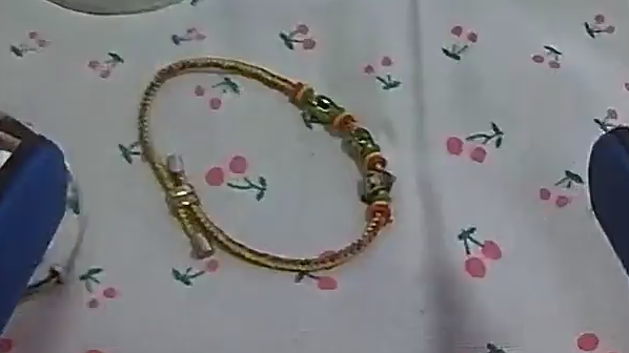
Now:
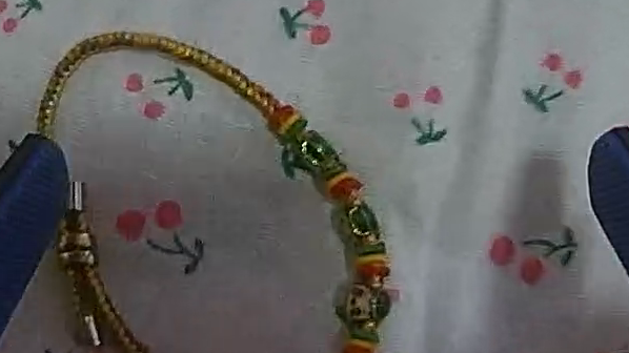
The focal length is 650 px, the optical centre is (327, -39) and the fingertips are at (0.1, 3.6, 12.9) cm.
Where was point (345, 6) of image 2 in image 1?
[320, 25]
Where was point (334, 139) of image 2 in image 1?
[333, 97]
